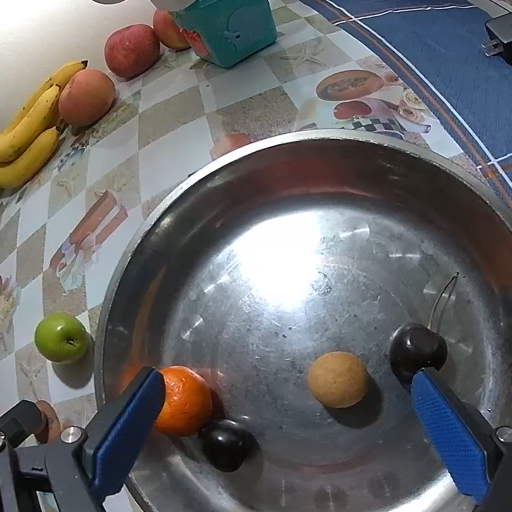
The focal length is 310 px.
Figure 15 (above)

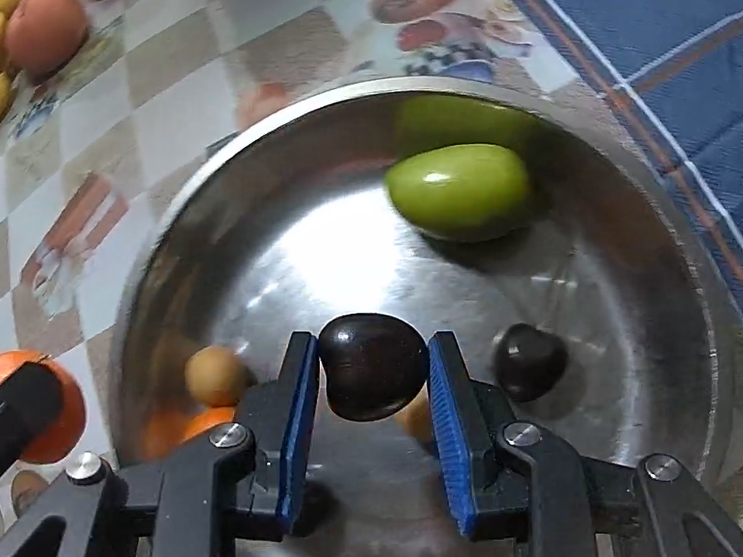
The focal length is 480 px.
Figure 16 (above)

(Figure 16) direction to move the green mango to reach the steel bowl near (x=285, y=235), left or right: left
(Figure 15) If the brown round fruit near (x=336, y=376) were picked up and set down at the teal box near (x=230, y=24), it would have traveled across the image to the left.
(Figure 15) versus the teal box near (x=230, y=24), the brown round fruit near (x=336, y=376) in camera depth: closer
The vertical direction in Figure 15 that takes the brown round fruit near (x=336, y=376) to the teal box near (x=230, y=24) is up.
